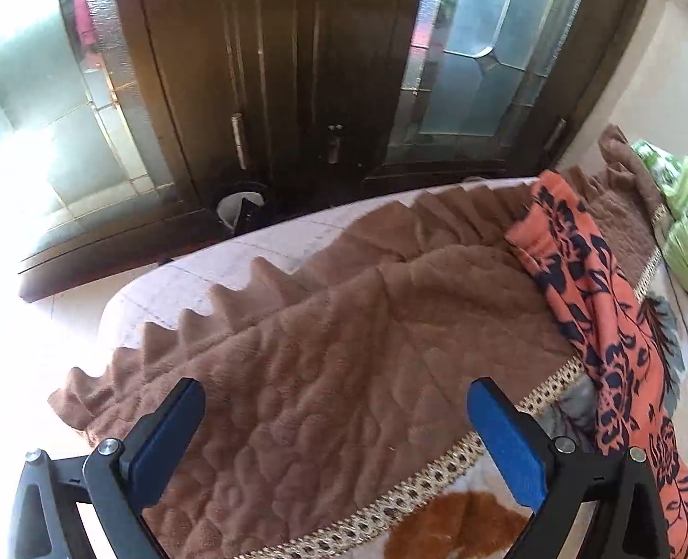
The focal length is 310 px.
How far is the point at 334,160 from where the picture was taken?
56.7 cm

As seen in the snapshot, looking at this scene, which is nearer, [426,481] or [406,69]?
[426,481]

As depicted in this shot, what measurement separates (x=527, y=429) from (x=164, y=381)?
13.9cm

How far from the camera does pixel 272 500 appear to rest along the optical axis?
0.100m

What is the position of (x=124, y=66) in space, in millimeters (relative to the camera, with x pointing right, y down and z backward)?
(-300, -303, -268)

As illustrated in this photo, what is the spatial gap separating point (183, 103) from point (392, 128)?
0.378 m

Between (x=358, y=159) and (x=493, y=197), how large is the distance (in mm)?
456

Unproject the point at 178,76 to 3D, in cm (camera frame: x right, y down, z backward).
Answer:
(-23.0, -29.1, -32.1)

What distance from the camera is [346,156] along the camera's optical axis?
1.866 feet

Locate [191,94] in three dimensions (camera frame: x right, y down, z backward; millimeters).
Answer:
(-222, -277, -356)

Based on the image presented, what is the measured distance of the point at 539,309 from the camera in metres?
0.157

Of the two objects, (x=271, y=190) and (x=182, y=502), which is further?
(x=271, y=190)

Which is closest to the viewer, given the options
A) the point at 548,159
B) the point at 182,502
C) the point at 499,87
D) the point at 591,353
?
the point at 182,502

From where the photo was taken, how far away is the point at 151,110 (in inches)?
13.85

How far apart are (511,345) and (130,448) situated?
0.557ft

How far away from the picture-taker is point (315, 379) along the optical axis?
122 mm

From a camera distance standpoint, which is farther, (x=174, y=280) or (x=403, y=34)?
(x=403, y=34)

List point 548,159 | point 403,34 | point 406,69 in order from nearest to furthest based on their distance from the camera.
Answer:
point 403,34 < point 406,69 < point 548,159

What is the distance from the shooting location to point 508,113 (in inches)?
21.89

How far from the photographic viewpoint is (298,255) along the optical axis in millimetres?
176

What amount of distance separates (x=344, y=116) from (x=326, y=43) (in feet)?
0.489

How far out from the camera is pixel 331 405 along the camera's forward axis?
0.392 ft

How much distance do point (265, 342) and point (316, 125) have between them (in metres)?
0.464
